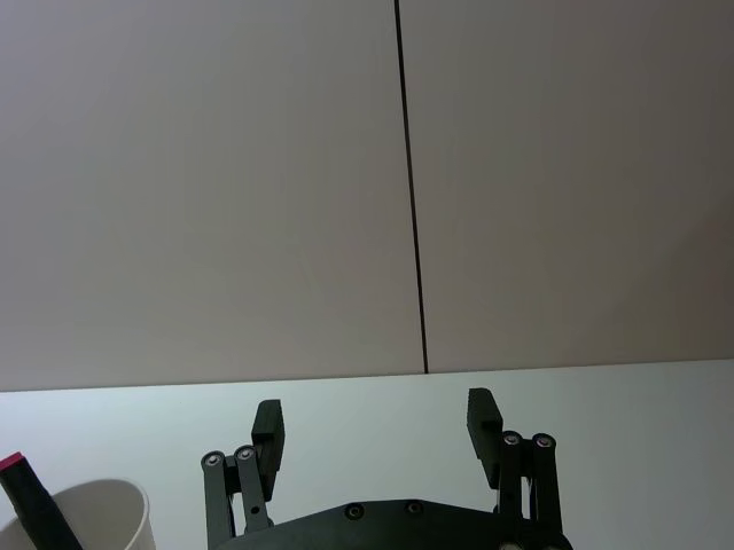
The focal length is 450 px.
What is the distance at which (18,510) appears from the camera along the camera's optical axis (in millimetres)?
248

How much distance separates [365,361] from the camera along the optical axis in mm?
548

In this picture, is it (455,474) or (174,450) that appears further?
(174,450)

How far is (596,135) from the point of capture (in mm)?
411

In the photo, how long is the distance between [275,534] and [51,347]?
640 mm

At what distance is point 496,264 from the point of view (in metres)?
0.477

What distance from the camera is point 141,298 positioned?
1.821 ft

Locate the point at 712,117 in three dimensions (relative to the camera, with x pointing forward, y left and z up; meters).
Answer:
(0.390, -0.303, 0.138)

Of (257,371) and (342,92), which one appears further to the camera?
(257,371)

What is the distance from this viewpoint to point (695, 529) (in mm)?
330

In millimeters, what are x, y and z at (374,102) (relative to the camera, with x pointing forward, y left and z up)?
(430, -9, 165)

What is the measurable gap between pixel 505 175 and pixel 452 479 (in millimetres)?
287

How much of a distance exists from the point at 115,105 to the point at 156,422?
356mm

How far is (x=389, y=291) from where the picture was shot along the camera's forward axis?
0.507 m

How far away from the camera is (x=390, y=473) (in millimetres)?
414

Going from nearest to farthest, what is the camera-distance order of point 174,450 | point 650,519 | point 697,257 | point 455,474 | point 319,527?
point 319,527
point 650,519
point 455,474
point 697,257
point 174,450

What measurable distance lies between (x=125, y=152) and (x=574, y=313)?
51.4 cm

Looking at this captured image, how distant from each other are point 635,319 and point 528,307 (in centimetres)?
11.2

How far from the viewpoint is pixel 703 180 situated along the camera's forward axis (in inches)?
16.21

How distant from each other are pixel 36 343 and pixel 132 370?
0.137 m

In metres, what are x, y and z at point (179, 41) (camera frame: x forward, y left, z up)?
(0.431, 0.178, 0.225)

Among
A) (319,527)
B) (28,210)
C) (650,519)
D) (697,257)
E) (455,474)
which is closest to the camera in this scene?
(319,527)
